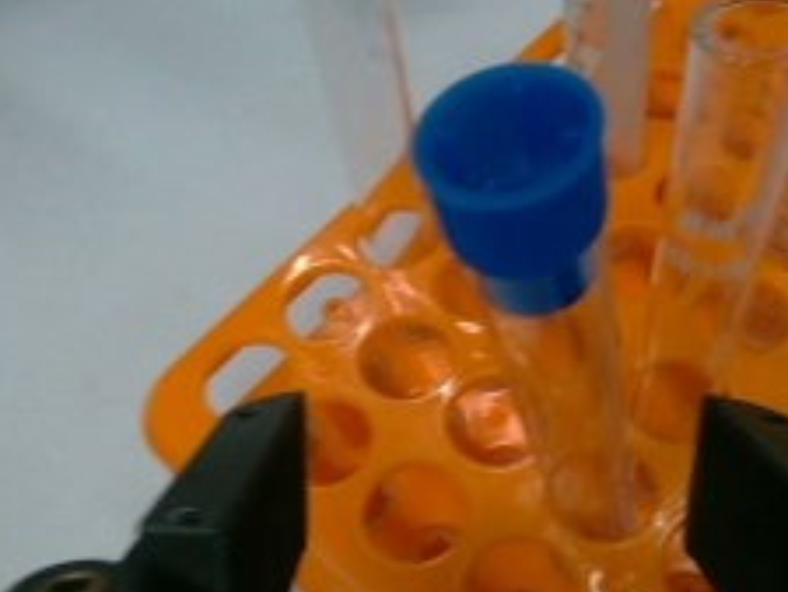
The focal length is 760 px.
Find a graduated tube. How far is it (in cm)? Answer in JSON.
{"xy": [761, 26], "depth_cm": 8.5}
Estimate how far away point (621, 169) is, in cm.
16.0
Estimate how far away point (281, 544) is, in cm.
8.5
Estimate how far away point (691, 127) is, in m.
0.090
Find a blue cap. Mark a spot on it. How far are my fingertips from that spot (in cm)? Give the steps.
Where the fingertips would meet: at (483, 433), depth ~ 11.2 cm
Blue cap: at (509, 152), depth ~ 6.7 cm
Forward = object depth - fingertip depth = 6.7 - 11.2 = -4.5 cm
Right of the fingertips ~ -0.1 cm
Down from the fingertips ~ -2.7 cm
Distance = sqrt(forward**2 + right**2 + down**2) = sqrt((-4.5)**2 + (-0.1)**2 + (-2.7)**2) = 5.2 cm
